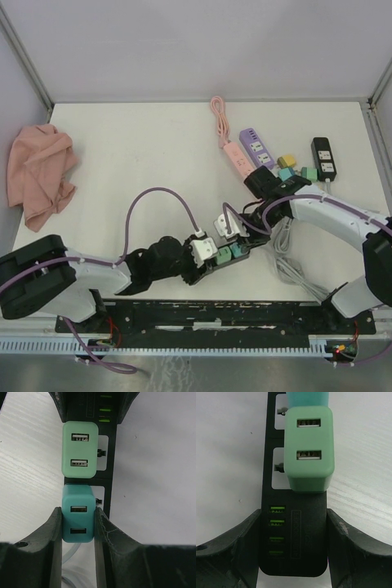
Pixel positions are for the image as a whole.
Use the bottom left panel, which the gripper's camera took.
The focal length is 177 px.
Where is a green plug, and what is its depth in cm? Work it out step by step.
Pixel: (81, 449)
Edges: (79, 477), (81, 421)
Span in pixels = √((81 − 79)² + (477 − 421)²) = 56 px
Real span ≈ 4.0 cm
Distance from the camera = focal length × real span ÷ span in pixels = 177 × 4.0 ÷ 56 = 12.6 cm
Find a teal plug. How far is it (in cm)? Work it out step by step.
Pixel: (78, 497)
Edges: (78, 484), (78, 542)
Span in pixels = 542 − 484 = 58 px
Real span ≈ 4.6 cm
Distance from the camera = focal length × real span ÷ span in pixels = 177 × 4.6 ÷ 58 = 14.0 cm
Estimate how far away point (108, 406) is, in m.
0.163
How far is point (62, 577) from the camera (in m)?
0.224
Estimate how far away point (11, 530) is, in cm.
22.1
